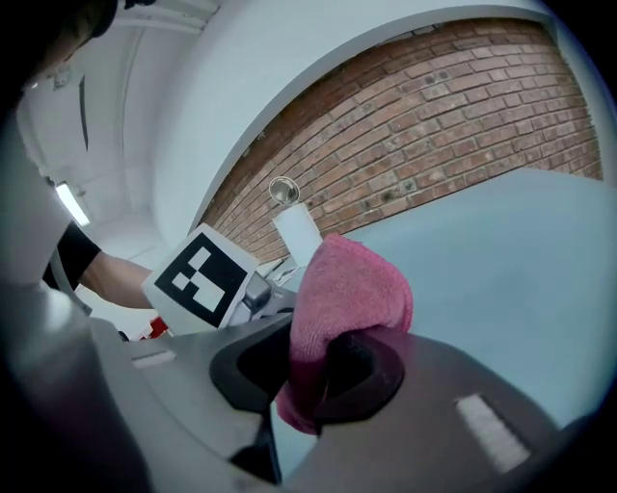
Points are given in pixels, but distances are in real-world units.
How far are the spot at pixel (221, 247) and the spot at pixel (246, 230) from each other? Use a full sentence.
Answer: As the crow flies, the spot at pixel (221, 247) to the spot at pixel (246, 230) is 1005 millimeters.
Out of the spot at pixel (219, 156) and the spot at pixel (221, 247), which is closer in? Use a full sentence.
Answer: Of the spot at pixel (219, 156) and the spot at pixel (221, 247), the camera is closer to the spot at pixel (221, 247).
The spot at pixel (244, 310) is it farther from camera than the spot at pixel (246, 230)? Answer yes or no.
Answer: no
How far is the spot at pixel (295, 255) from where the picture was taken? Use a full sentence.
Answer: In this image, the depth of the spot at pixel (295, 255) is roughly 549 millimeters.
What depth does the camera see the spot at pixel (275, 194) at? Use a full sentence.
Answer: From where the picture was taken, the spot at pixel (275, 194) is about 584 millimeters away.
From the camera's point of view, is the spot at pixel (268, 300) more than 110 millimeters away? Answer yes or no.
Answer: yes
